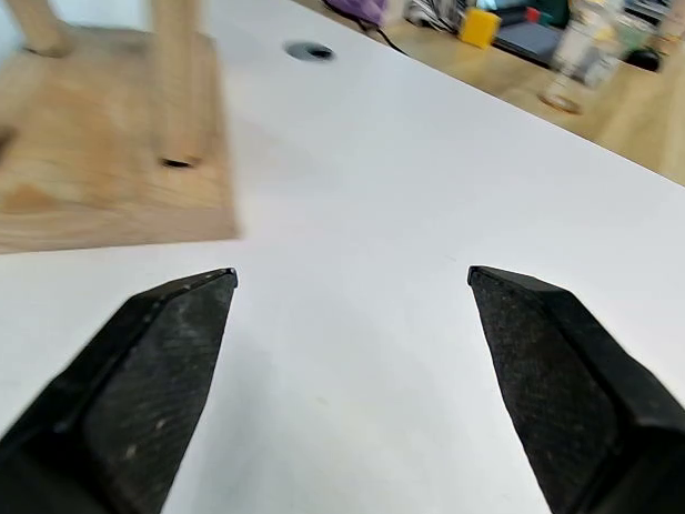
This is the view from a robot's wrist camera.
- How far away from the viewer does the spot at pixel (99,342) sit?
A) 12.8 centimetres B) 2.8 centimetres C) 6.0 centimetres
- C
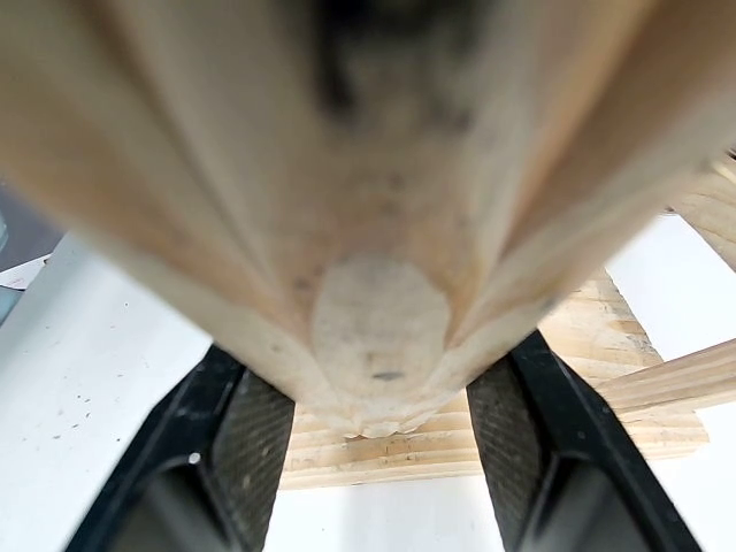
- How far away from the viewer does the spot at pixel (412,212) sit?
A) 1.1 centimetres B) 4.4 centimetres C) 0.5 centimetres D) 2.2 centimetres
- B
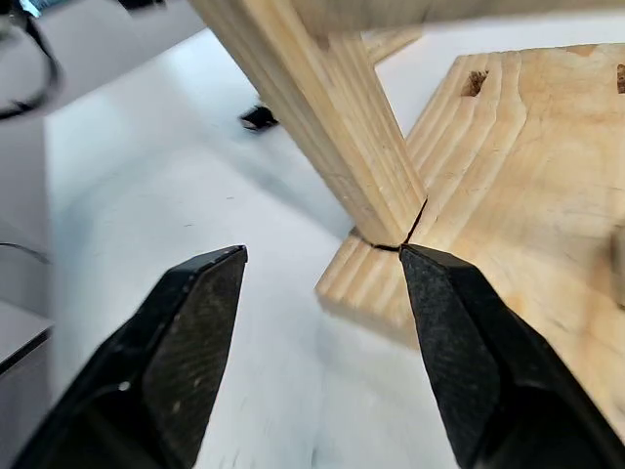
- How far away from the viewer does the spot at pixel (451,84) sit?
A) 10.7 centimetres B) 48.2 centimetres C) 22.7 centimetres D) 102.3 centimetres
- C
